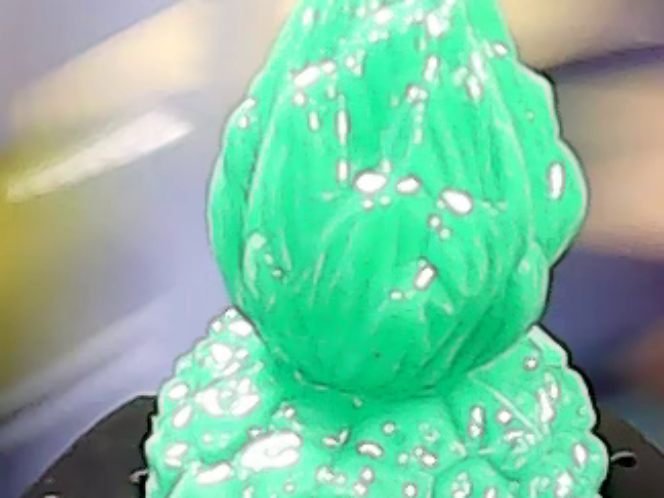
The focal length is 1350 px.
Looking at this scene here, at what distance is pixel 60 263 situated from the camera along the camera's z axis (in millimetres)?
448

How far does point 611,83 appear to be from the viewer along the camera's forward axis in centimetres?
40.4

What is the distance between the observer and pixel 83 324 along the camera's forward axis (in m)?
0.445

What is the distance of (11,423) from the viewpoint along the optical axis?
0.427 metres
